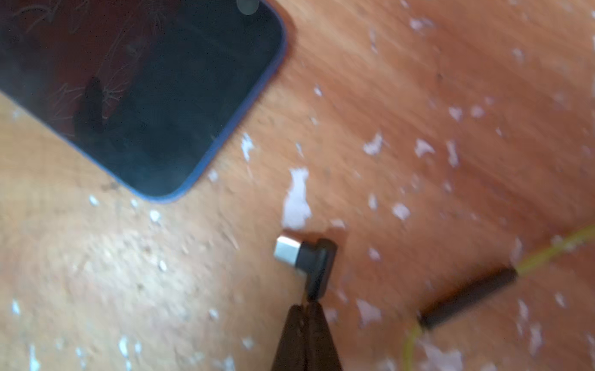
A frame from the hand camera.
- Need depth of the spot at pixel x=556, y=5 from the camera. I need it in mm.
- Roughly 100 mm from the viewpoint.
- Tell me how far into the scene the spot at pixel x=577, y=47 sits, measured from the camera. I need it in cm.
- It's roughly 10.1 cm from the lens.
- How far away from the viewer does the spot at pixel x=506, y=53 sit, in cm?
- Roughly 10.1 cm.
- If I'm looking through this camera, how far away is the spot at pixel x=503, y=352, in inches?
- I'd say 4.3 in.
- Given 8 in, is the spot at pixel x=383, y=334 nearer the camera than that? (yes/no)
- Yes.
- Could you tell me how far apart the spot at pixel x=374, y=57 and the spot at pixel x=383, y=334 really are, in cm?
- The distance is about 9.2 cm.
